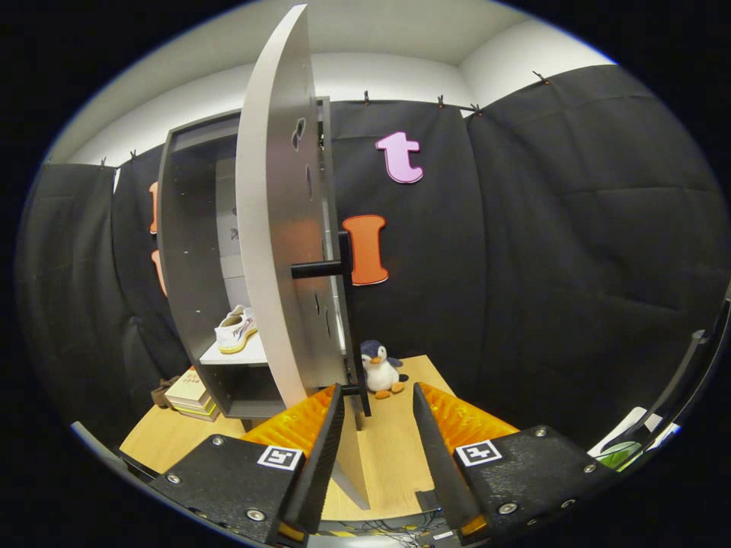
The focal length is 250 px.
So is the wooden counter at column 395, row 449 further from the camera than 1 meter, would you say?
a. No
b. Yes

a

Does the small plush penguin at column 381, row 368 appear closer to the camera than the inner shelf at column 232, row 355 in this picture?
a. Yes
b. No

b

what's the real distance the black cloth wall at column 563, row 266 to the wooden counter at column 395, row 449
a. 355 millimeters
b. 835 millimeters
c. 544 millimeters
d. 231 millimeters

b

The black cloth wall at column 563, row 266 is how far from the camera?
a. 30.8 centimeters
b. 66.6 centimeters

b

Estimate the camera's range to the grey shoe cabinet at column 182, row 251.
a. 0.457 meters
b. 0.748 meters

a

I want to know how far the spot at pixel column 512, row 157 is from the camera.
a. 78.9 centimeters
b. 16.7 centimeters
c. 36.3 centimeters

a

